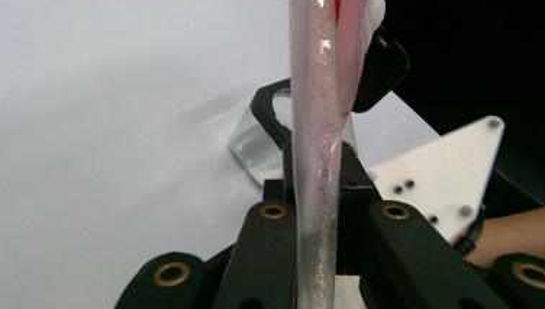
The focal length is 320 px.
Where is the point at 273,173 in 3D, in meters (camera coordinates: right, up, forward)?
(0.001, -0.020, 0.337)

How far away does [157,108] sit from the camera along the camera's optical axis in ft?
1.071

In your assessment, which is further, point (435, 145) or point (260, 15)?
point (260, 15)

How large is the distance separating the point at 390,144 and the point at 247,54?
0.794ft

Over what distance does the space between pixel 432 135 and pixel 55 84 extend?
0.517 meters

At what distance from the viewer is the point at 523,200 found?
375mm

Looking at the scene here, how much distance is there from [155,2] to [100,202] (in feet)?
0.912

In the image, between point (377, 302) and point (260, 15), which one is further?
point (260, 15)

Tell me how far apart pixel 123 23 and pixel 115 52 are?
0.049 metres

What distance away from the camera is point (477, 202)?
0.500 feet

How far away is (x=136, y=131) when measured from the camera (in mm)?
304

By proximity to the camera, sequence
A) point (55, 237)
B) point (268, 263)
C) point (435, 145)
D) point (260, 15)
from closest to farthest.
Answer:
1. point (268, 263)
2. point (435, 145)
3. point (55, 237)
4. point (260, 15)

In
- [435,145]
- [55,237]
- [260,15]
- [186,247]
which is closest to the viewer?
[435,145]

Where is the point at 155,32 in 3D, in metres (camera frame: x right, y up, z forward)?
(-0.139, 0.145, 0.380)

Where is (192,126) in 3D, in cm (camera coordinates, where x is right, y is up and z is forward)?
(-8.4, 2.9, 33.3)

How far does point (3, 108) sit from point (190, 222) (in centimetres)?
17.8

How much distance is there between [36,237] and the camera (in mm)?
227

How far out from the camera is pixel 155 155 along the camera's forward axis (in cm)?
29.9

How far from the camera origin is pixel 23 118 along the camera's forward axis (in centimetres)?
26.6

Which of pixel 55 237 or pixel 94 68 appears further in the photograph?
pixel 94 68

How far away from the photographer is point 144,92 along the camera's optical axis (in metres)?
0.330

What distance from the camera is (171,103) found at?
0.337 m

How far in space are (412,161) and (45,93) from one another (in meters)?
0.307
